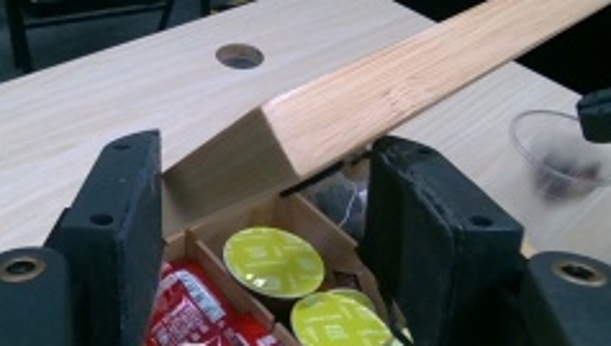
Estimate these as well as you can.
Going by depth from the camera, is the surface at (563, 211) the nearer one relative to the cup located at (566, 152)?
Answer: no
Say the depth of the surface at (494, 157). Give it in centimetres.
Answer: about 51.8 cm
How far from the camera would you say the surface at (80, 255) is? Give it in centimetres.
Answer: about 7.0 cm
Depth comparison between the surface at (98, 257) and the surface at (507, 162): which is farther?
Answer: the surface at (507, 162)
